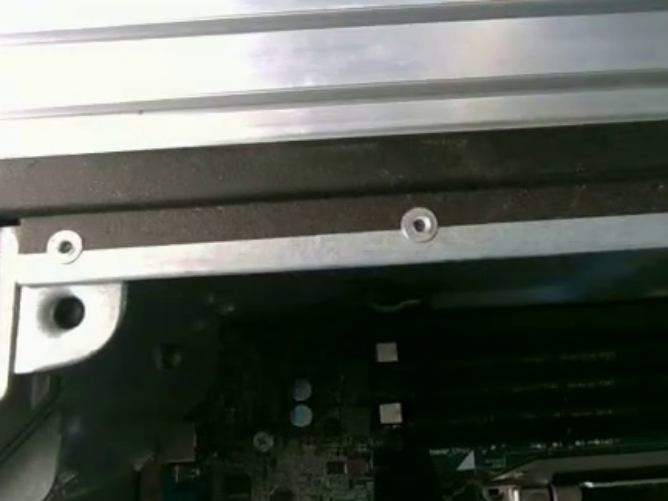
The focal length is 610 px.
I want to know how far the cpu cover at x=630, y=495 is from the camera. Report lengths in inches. 8.1 in
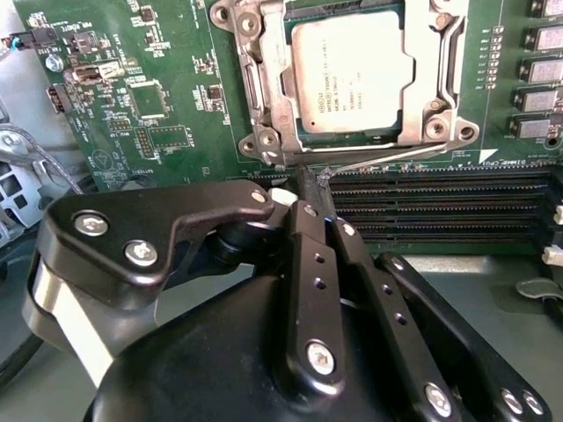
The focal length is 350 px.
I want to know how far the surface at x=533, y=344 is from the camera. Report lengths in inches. 5.3 in
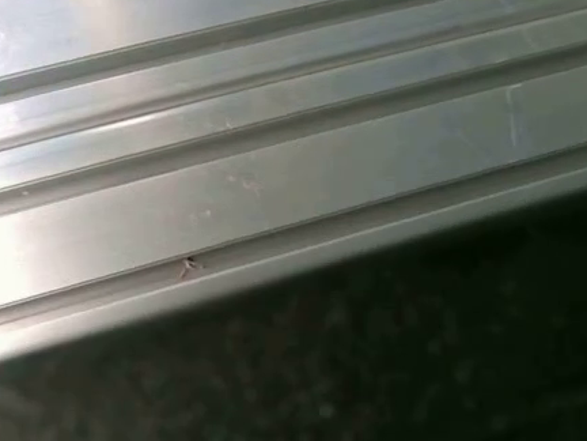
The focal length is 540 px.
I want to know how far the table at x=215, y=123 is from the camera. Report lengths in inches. 7.8 in
